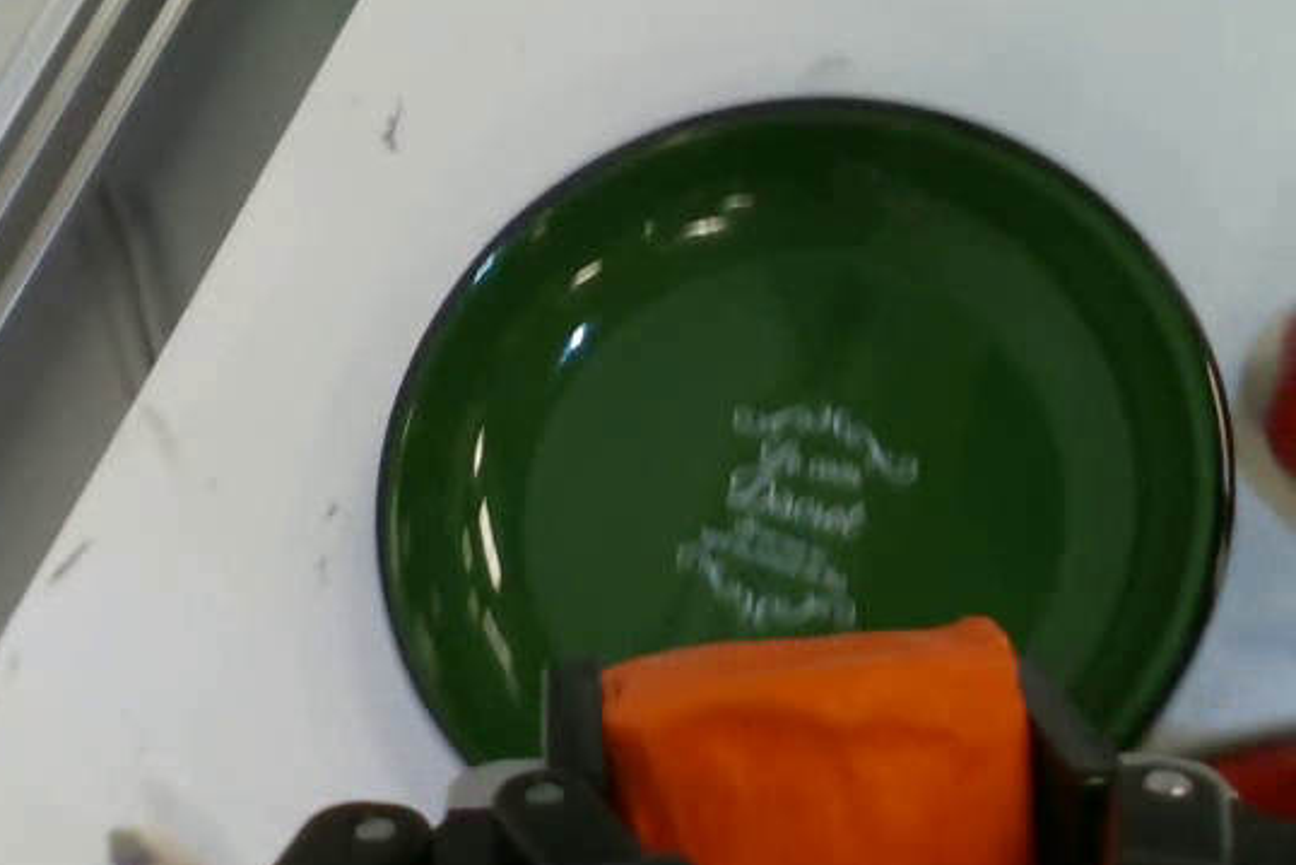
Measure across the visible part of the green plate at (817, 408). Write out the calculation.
True span ≈ 22.2 cm
Edge pixels: (386, 438), (1224, 416)
Span in the image = √((1224 - 386)² + (438 - 416)²) = 838 px
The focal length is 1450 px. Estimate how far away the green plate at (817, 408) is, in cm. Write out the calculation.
Depth = focal length × true span / span in the image = 1450 × 22.2 / 838 = 38.4 cm
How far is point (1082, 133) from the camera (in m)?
0.41
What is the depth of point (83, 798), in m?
0.47
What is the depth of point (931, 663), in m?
0.16
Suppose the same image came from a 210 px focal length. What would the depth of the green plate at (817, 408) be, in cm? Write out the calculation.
Depth = focal length × true span / span in the image = 210 × 22.2 / 838 = 5.6 cm
